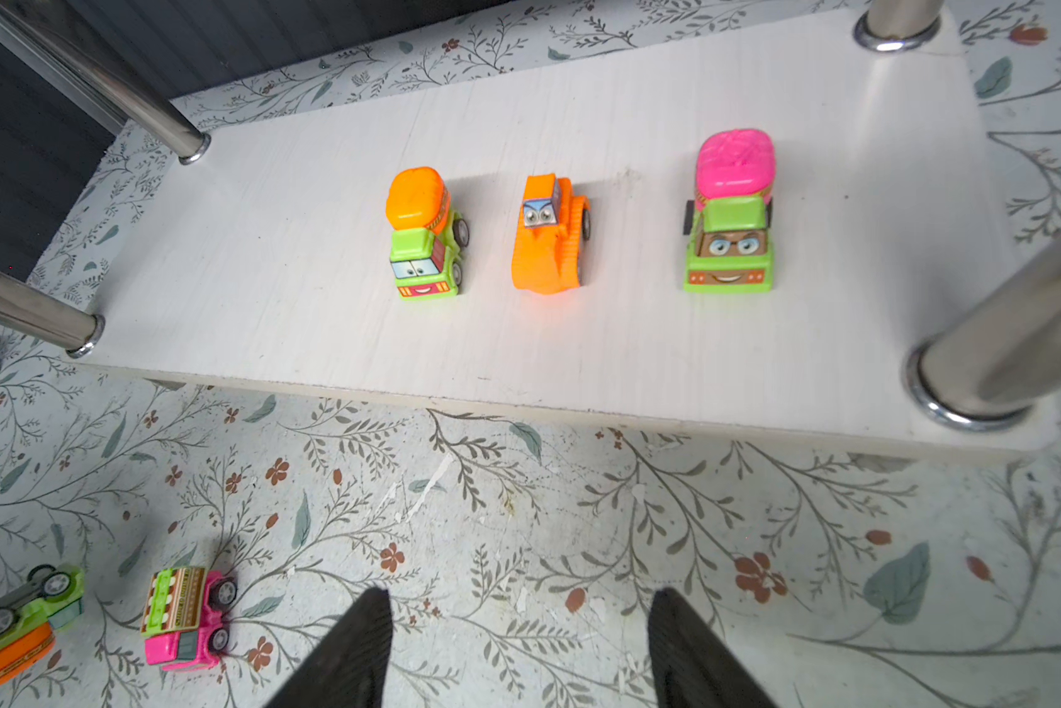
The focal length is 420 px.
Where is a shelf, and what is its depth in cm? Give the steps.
Pixel: (266, 262)
Edges: (168, 166), (1012, 239)
Apparent span = √((1012 − 168)² + (239 − 166)²) = 847 px
True span ≈ 50.7 cm
Distance from the camera = focal length × true span / apparent span = 420 × 50.7 / 847 = 25.1 cm
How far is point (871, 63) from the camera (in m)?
0.184
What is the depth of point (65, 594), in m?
0.234
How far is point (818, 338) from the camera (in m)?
0.148
